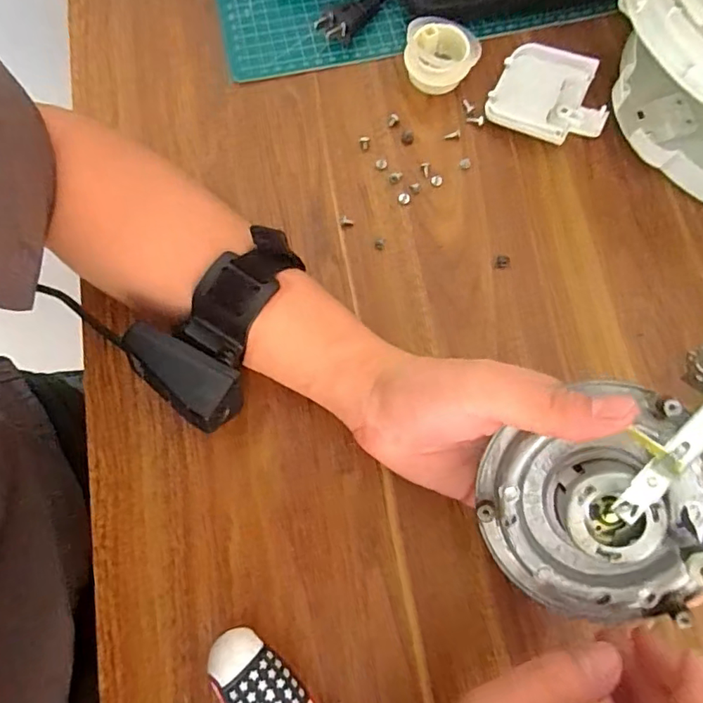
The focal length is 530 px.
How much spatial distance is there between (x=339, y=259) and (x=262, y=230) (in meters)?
0.083

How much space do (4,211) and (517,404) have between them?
0.821 ft

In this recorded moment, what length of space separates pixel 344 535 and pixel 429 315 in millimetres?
146

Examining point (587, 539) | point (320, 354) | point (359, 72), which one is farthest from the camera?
point (359, 72)

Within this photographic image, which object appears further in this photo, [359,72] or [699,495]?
[359,72]

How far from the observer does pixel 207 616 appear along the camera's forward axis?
0.974 ft

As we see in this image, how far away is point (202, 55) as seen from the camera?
39.7 centimetres

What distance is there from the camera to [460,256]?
1.154ft

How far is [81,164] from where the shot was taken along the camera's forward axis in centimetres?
28.7

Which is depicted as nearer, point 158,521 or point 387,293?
point 158,521

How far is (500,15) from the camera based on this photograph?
399 millimetres

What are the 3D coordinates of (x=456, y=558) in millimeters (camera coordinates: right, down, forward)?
(61, 120, 306)

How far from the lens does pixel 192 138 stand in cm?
37.5

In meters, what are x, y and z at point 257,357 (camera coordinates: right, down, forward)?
(-0.052, 0.003, 0.294)

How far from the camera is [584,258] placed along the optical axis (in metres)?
0.359

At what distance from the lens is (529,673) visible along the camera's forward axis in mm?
219

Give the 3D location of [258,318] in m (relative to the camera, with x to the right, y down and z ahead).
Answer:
(-0.049, -0.017, 0.275)

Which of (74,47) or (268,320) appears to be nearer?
(268,320)

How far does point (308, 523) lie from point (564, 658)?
0.486 feet

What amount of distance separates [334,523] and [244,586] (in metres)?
0.061

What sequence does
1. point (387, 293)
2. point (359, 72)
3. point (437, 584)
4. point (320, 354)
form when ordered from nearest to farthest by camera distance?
1. point (320, 354)
2. point (437, 584)
3. point (387, 293)
4. point (359, 72)

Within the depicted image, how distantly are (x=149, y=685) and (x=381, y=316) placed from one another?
0.816 feet

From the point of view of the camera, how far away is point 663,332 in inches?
13.54
